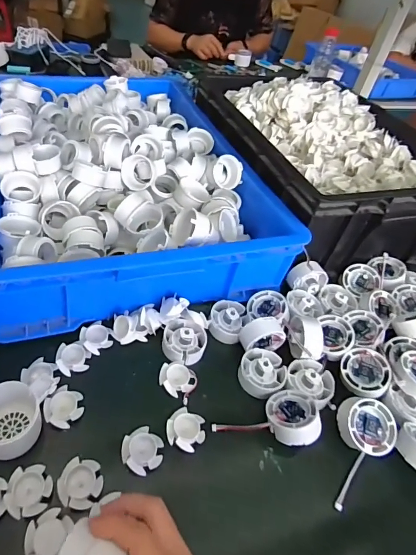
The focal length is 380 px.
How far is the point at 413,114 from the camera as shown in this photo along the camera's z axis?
1372mm

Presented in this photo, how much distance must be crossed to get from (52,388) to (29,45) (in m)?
1.087

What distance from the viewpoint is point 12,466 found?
368 mm

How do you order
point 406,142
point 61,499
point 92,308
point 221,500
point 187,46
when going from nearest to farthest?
point 61,499, point 221,500, point 92,308, point 406,142, point 187,46

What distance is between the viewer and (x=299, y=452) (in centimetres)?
45.1

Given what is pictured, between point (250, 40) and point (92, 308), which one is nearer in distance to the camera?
point (92, 308)

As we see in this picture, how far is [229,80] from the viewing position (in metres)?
0.772

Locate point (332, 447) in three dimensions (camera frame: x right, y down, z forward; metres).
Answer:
(0.130, 0.177, 0.459)

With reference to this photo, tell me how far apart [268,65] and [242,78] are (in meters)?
0.761

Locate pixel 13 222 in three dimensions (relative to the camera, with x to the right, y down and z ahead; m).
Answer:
(-0.259, -0.076, 0.467)

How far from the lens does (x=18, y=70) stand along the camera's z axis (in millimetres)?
1002

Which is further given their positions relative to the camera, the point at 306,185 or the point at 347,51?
the point at 347,51

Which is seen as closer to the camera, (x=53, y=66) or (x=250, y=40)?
(x=53, y=66)

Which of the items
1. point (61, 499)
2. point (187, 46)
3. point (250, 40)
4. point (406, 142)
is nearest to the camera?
point (61, 499)

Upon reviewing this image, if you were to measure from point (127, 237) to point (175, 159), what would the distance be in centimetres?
16.8

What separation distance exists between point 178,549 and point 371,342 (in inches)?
13.51

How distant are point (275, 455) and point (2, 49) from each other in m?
1.232

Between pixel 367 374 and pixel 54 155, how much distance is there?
511 millimetres

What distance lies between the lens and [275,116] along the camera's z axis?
2.321 ft

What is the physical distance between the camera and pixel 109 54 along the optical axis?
1.089 meters

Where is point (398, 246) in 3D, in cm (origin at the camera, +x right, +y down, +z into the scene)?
(30.5, -5.9, 66.1)

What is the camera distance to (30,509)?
351mm

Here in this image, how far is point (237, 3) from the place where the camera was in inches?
55.20
